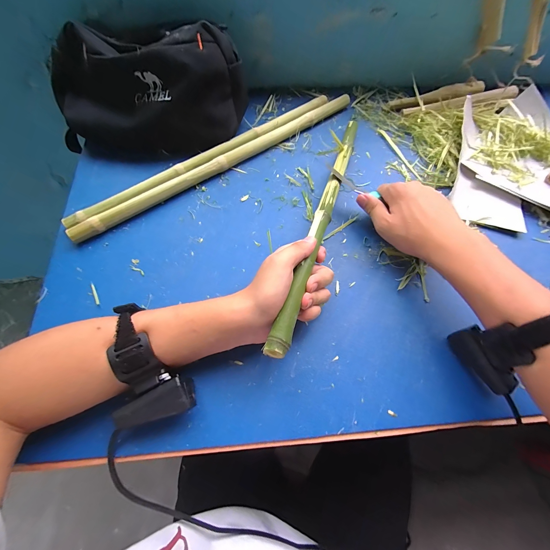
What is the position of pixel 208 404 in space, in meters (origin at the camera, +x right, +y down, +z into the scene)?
(-0.072, 0.140, 0.275)

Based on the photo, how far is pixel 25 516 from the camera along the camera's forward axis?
0.75m

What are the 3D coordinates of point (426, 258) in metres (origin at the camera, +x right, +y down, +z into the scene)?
(0.174, -0.019, 0.292)

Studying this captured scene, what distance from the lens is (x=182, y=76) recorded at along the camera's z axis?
0.35 m

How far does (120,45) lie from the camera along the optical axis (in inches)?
14.43

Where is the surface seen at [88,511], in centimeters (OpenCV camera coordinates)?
(-60.9, 77.5, 83.3)

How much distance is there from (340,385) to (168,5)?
61.3 centimetres

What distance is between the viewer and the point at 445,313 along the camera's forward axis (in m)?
0.33

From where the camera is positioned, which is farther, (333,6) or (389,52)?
(389,52)

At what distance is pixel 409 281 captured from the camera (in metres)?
0.34

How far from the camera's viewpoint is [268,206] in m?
0.39

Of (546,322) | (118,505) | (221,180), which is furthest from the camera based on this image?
(118,505)

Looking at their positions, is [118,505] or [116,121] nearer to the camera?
[116,121]

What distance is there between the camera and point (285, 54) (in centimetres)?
46.7

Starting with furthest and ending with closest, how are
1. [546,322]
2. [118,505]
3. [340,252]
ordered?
[118,505] → [340,252] → [546,322]

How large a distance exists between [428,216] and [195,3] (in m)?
0.48

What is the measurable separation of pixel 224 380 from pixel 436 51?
662 mm

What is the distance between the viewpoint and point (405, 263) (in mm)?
352

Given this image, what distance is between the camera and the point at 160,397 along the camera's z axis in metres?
0.24

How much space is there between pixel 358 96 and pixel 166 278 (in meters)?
0.50

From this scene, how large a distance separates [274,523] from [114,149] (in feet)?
2.11

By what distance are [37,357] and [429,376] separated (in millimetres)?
392
